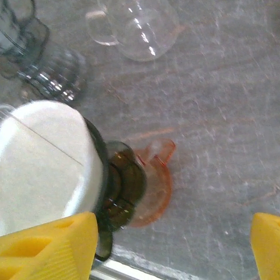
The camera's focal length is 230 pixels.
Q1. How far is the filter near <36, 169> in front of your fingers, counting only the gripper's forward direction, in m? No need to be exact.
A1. Roughly 0.07 metres ahead of the tips.

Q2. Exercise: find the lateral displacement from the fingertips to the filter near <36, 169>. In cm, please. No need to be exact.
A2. Just about 10 centimetres left.

